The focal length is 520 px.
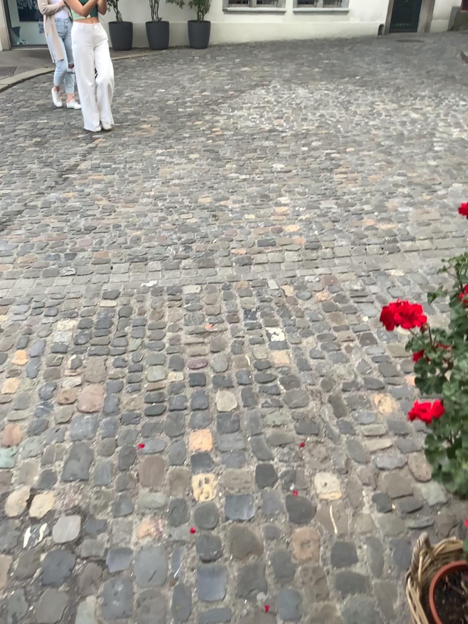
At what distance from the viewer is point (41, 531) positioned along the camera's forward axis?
1637 mm

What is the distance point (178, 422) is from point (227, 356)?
469 millimetres

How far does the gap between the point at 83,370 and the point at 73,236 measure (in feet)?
5.06

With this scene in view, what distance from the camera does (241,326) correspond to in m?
2.63

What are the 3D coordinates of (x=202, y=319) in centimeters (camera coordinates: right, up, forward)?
(-16, -7, 269)

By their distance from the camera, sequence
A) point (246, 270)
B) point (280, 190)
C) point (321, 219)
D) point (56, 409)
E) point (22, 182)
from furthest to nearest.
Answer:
1. point (22, 182)
2. point (280, 190)
3. point (321, 219)
4. point (246, 270)
5. point (56, 409)

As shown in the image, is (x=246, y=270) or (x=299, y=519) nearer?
(x=299, y=519)

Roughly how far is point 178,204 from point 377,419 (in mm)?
2560

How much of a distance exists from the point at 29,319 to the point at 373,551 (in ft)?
6.62

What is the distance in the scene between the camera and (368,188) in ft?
13.9

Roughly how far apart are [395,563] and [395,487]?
28 centimetres

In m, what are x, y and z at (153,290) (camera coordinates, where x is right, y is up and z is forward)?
(-0.46, 0.09, 2.96)

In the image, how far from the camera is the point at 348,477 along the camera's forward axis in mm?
1804

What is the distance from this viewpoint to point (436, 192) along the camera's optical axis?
161 inches

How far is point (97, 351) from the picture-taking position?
248 cm

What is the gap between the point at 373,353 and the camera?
2424 mm

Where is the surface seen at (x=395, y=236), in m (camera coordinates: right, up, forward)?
(1.09, 0.46, 3.48)

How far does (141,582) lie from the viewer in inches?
58.4

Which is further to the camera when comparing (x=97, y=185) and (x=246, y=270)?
(x=97, y=185)

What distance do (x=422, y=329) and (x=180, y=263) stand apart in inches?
92.1

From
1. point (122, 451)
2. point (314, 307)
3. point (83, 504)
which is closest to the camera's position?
point (83, 504)

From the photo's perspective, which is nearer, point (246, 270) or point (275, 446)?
point (275, 446)

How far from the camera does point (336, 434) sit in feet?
6.50
